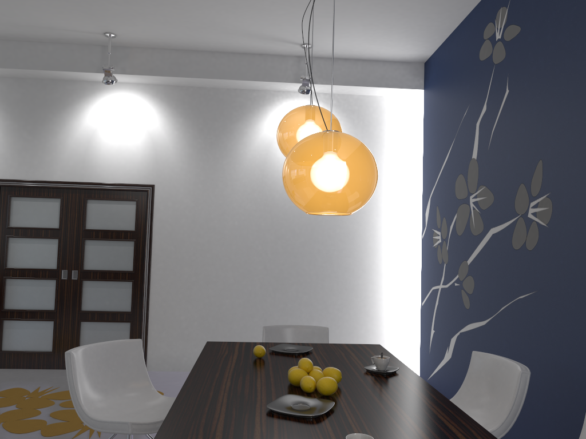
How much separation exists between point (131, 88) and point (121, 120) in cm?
38

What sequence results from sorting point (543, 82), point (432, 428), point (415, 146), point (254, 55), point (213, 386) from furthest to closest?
point (415, 146)
point (254, 55)
point (543, 82)
point (213, 386)
point (432, 428)

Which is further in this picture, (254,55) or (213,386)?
(254,55)

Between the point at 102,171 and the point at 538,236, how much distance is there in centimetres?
446

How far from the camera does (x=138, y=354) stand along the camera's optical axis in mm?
3133

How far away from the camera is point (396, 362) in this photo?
9.15 feet

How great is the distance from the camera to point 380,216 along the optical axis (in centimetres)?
584

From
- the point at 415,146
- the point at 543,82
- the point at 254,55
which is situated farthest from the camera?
the point at 415,146

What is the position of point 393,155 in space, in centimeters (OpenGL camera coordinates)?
(117, 74, -589)

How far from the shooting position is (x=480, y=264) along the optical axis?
4064 mm

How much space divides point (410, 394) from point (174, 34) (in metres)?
4.24

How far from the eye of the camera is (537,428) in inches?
125

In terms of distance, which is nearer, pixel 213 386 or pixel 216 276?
pixel 213 386

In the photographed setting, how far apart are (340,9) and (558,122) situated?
2222 millimetres

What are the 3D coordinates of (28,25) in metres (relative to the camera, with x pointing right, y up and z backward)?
(-2.59, 1.90, -4.97)

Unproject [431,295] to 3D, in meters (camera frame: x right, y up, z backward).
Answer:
(1.41, -0.78, -5.17)

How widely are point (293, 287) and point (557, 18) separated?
3.68 metres

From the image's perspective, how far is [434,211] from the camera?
5186 millimetres

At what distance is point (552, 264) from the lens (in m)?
3.07

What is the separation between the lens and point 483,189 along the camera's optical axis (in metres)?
4.06

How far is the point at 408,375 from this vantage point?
2.50m

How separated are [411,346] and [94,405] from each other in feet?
12.8

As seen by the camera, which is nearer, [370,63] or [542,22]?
[542,22]
